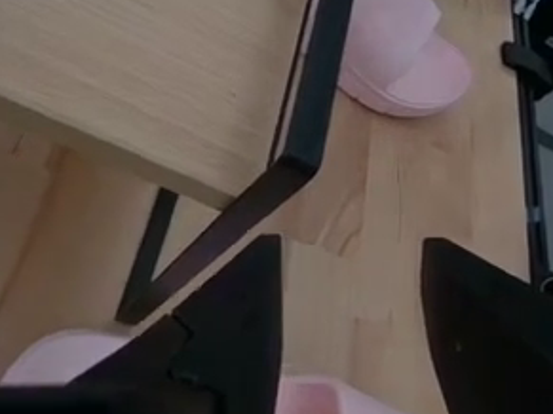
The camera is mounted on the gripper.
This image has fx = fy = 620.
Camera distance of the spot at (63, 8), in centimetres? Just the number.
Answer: 18.1
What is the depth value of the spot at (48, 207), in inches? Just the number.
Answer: 12.2
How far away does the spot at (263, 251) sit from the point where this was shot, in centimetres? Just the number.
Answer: 9.9
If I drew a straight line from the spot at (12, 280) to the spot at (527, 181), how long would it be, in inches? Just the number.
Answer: 15.5
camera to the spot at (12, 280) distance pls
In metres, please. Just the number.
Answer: 0.290
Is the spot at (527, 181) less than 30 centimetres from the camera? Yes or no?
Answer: No
